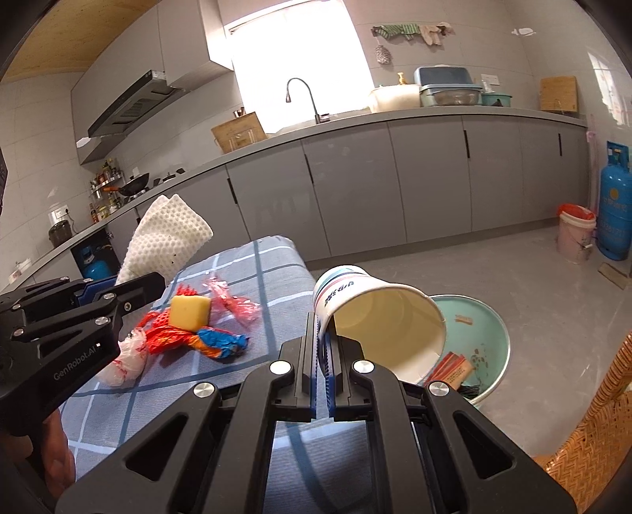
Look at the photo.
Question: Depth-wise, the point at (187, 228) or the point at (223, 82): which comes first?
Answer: the point at (187, 228)

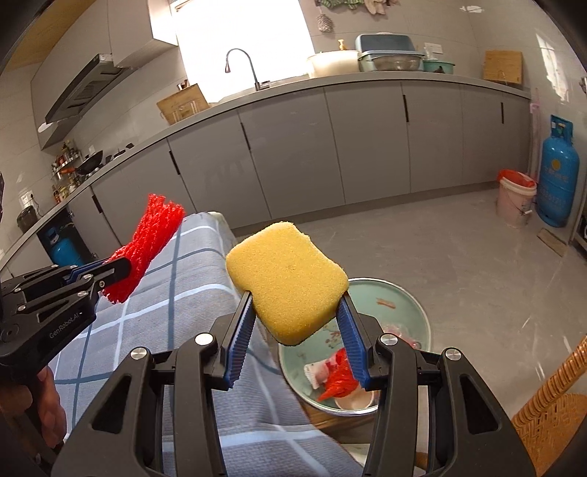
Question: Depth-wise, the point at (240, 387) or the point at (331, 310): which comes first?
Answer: the point at (331, 310)

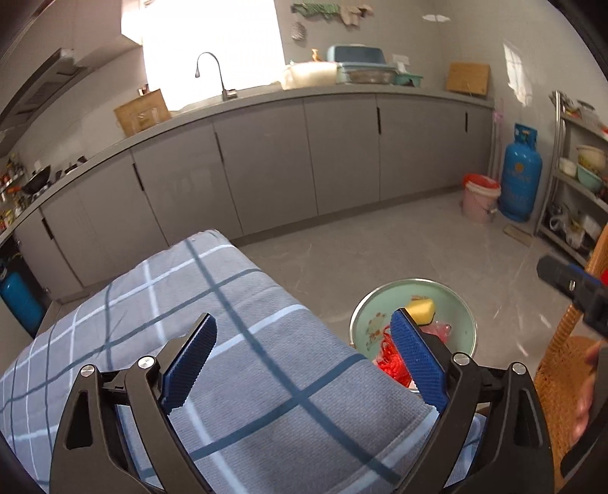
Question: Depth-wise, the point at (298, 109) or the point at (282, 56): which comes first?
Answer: the point at (298, 109)

